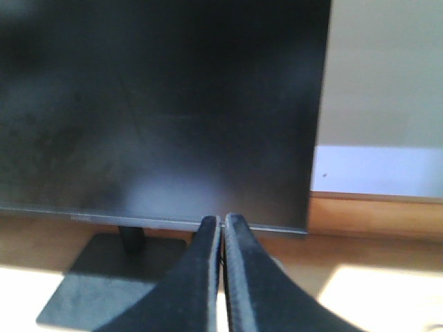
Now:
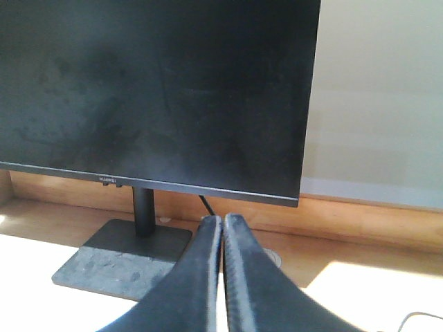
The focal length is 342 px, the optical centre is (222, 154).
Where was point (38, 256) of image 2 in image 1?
[19, 291]
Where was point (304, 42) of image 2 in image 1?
[310, 51]
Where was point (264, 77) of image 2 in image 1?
[259, 97]
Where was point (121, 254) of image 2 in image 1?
[110, 281]
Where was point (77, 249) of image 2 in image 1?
[62, 279]
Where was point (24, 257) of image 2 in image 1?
[4, 294]
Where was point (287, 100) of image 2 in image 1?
[290, 123]
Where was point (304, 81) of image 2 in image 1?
[311, 99]
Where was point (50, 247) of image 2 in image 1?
[31, 277]
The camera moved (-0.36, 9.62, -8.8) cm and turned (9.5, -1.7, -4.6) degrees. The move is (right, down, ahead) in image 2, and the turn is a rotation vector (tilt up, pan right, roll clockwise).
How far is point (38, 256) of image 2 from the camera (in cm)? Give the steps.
Same point in image 1: (19, 291)
Lens distortion: small
Corrected for the turn = (19, 291) rotated by (-9.5, 1.7, 4.6) degrees = (4, 341)
Shift in y = 341 - 256 = 85 px
Pixels from centre = 341 - 154 = 187 px
Depth = (focal length * move down - pixels from centre * move ahead) / shift = (342 * 9.62 - 187 * (-8.8)) / 85 = (3290.04 - (-1645.6)) / 85 = 4935.64 / 85 = 58.1 cm
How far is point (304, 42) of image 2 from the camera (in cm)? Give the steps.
Same point in image 1: (310, 51)
Lens distortion: small
Corrected for the turn = (310, 51) rotated by (-9.5, 1.7, 4.6) degrees = (323, 117)
Shift in y = 117 - 42 = 75 px
Pixels from centre = 117 - 154 = -37 px
Depth = (focal length * move down - pixels from centre * move ahead) / shift = (342 * 9.62 - (-37) * (-8.8)) / 75 = (3290.04 - 325.6) / 75 = 2964.44 / 75 = 39.5 cm
